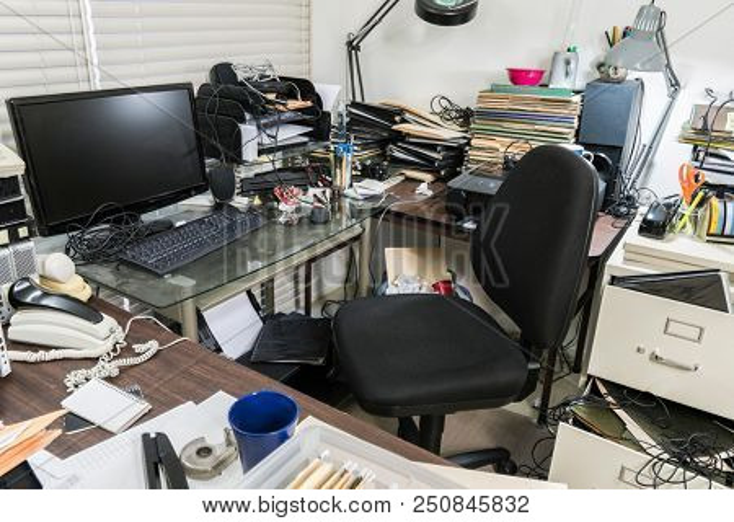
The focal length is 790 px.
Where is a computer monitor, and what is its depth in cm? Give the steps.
Location: (108, 152)
Edges: (25, 160), (199, 141)
Apparent span = sqrt((199 - 25)^2 + (160 - 141)^2) = 175 px
Real span: about 43.1 cm
Depth = focal length * real span / apparent span = 790 * 43.1 / 175 = 194.6 cm
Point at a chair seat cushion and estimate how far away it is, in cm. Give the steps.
Location: (426, 356)
Edges: (336, 341), (526, 372)
Apparent span = sqrt((526 - 336)^2 + (372 - 341)^2) = 193 px
Real span: about 45.5 cm
Depth = focal length * real span / apparent span = 790 * 45.5 / 193 = 186.2 cm
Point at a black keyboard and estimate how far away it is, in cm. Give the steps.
Location: (191, 240)
Edges: (124, 261), (261, 216)
Apparent span = sqrt((261 - 124)^2 + (261 - 216)^2) = 144 px
Real span: about 36.3 cm
Depth = focal length * real span / apparent span = 790 * 36.3 / 144 = 199.1 cm
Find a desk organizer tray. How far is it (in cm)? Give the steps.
Location: (340, 455)
Edges: (247, 473), (459, 486)
Apparent span = sqrt((459 - 247)^2 + (486 - 473)^2) = 212 px
Real span: about 30.5 cm
Depth = focal length * real span / apparent span = 790 * 30.5 / 212 = 113.7 cm
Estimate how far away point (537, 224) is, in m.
1.89
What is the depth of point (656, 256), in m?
2.00
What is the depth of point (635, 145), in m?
2.57
